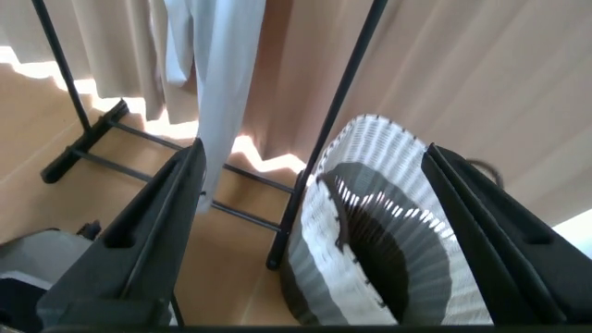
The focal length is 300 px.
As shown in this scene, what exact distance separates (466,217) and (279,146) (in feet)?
3.232

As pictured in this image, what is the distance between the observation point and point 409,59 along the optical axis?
71.7 cm

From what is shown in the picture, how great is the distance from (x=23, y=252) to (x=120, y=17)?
24.32 inches

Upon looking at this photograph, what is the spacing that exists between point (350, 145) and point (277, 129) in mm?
311

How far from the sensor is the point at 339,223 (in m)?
0.495

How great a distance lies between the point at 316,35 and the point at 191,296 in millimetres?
747

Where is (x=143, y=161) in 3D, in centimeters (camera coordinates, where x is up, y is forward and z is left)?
(1.8, 97.4, 49.1)

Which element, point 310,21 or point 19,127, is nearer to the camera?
point 310,21

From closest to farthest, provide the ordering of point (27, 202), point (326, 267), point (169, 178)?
point (169, 178) < point (326, 267) < point (27, 202)

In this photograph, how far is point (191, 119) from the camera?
41.58 inches

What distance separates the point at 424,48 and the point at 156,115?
0.885 metres

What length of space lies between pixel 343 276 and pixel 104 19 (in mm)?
878

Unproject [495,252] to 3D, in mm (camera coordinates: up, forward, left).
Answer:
(-24, 84, -57)

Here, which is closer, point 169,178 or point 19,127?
point 169,178

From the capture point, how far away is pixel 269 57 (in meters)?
0.803

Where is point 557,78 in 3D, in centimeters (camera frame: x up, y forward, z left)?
(21.1, 69.8, -62.5)

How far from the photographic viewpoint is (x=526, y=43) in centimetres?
64.8

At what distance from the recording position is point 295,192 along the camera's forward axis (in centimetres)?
102.0

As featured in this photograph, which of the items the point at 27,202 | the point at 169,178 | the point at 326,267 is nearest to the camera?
the point at 169,178

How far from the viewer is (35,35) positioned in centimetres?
93.2

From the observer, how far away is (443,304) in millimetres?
629

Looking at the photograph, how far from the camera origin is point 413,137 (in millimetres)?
695
